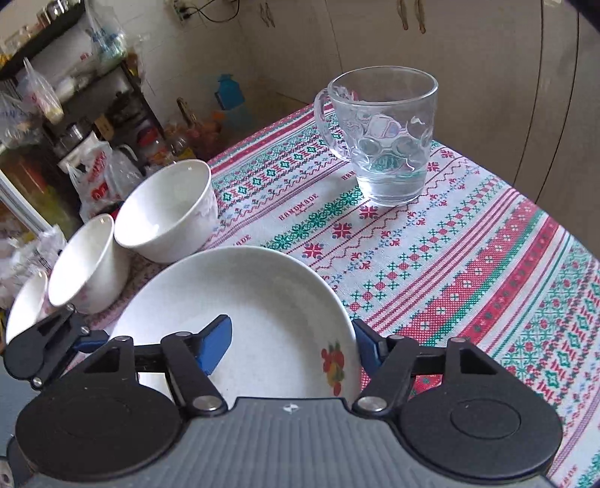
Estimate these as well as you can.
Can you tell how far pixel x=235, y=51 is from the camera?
The depth of pixel x=235, y=51 is 130.9 centimetres.

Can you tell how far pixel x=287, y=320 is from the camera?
The depth of pixel x=287, y=320 is 16.1 centimetres.

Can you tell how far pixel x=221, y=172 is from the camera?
The depth of pixel x=221, y=172 is 31.7 centimetres.

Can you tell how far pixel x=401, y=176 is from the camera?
The depth of pixel x=401, y=176 is 19.1 centimetres.

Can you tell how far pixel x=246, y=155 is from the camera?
The depth of pixel x=246, y=155 is 32.5 centimetres.

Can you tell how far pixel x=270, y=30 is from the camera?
The depth of pixel x=270, y=30 is 104.3 centimetres.

